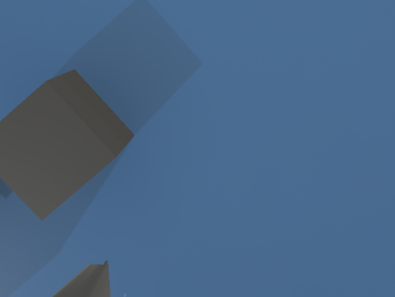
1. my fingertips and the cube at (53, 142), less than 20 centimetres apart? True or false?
True
